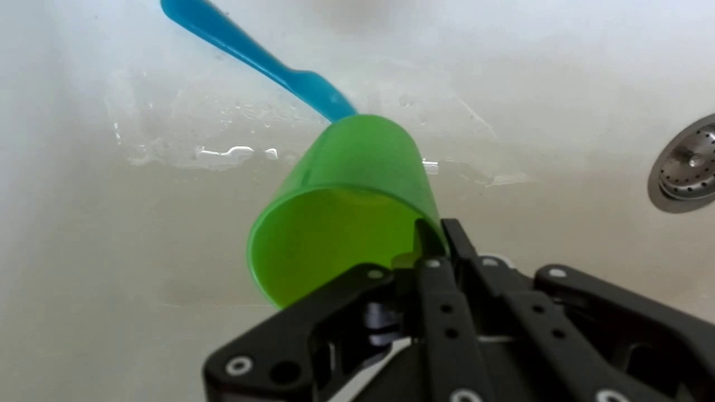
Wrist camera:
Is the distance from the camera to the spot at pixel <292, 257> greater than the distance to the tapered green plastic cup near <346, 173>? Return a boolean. True
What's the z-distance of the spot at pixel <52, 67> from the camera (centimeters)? 25.4 centimeters.
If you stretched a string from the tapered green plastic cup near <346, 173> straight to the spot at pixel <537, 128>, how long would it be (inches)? 10.4 inches.
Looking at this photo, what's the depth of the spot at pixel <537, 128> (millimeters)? 351 millimeters.
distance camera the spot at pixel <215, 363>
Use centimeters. 8.5 centimeters.
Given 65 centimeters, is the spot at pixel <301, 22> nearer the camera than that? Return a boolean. True
